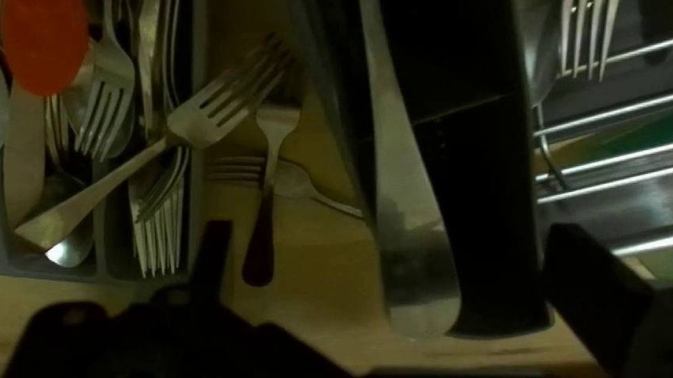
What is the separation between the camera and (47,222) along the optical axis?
339mm

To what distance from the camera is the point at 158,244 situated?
358 millimetres

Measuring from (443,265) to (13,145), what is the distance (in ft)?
0.852

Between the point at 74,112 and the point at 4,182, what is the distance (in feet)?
0.225

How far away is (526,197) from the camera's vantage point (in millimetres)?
191

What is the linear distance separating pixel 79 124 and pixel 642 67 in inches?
11.46

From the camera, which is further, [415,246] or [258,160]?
[258,160]

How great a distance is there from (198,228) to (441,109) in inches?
8.69

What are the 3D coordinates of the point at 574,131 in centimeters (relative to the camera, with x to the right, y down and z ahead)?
(12.0, -3.0, 31.0)

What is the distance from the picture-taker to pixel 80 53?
216mm

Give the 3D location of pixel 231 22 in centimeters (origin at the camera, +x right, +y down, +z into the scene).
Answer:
(-5.2, -8.3, 28.1)

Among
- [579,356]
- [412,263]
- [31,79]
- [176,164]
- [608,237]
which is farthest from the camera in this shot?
[579,356]

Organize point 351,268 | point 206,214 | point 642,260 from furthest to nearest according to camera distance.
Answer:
point 351,268, point 206,214, point 642,260

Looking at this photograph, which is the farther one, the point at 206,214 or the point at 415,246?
the point at 206,214

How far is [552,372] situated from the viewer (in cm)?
51.3

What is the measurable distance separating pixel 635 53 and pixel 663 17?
0.020 m

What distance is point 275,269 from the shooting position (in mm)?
424

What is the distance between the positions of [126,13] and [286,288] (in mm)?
235

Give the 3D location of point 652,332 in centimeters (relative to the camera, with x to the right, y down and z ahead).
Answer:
(5.3, 2.4, 10.4)

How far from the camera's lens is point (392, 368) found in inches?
19.71

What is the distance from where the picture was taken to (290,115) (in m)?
0.331

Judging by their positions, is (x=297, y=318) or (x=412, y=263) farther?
(x=297, y=318)

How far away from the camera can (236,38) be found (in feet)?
0.940
